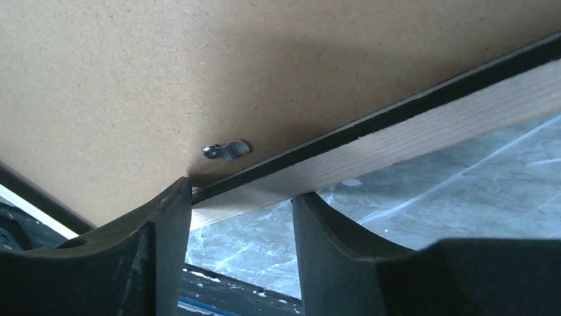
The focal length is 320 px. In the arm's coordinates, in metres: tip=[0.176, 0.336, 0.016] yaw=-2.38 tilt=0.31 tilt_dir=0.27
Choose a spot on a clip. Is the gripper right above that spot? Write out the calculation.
Clip: pixel (227, 149)
Spot straight below the gripper: (243, 184)
Error right in the image ~ -0.005 m
Error up in the image ~ 0.024 m
Image right, in the arm's axes = (cos(yaw), sin(yaw)) = (cos(-2.38), sin(-2.38)) = (-0.724, -0.690)
Image up, in the arm's axes = (-sin(yaw), cos(yaw)) = (0.690, -0.724)
Move = error right * image right + error up * image up = -0.005 * (-0.724, -0.690) + 0.024 * (0.690, -0.724) = (0.020, -0.014) m
New position = tip + move = (0.176, 0.336) + (0.020, -0.014) = (0.196, 0.322) m
Distance to move = sqrt(0.020**2 + (-0.014)**2) = 0.024 m
Lined up (within 0.02 m)? 0.024 >= 0.02, so no
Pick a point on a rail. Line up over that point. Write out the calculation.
Rail: pixel (416, 121)
Spot straight below the gripper: (243, 184)
Error right in the image ~ 0.058 m
Error up in the image ~ 0.057 m
Image right, in the arm's axes = (cos(yaw), sin(yaw)) = (cos(-2.38), sin(-2.38)) = (-0.724, -0.690)
Image up, in the arm's axes = (-sin(yaw), cos(yaw)) = (0.690, -0.724)
Move = error right * image right + error up * image up = 0.058 * (-0.724, -0.690) + 0.057 * (0.690, -0.724) = (-0.003, -0.081) m
New position = tip + move = (0.176, 0.336) + (-0.003, -0.081) = (0.173, 0.255) m
Distance to move = sqrt((-0.003)**2 + (-0.081)**2) = 0.081 m
Lined up to begin with (within 0.02 m)? 0.081 >= 0.02, so no
